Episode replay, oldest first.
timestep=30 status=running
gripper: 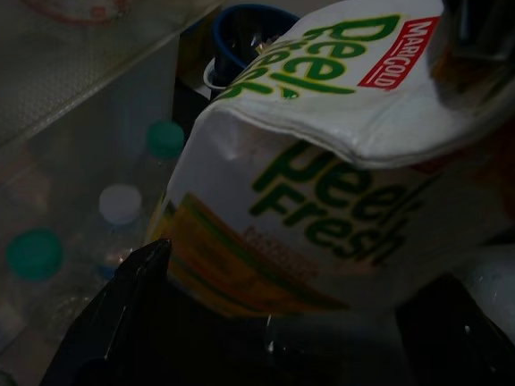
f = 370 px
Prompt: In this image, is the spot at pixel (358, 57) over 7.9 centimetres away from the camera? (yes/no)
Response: yes

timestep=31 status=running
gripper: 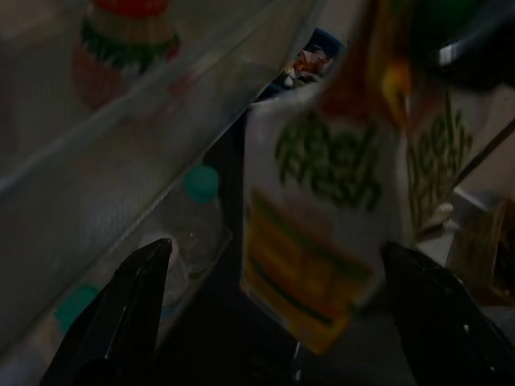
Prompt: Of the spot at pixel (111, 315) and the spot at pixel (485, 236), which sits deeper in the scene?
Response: the spot at pixel (485, 236)

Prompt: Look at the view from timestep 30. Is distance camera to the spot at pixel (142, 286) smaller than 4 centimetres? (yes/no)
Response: no

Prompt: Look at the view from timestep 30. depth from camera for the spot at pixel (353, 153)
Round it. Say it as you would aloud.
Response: six centimetres

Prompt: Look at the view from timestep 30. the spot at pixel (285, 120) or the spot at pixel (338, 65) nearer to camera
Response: the spot at pixel (285, 120)

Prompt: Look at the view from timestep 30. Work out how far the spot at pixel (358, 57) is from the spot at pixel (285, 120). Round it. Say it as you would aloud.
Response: four centimetres

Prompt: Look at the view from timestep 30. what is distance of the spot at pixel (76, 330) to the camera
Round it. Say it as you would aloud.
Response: seven centimetres

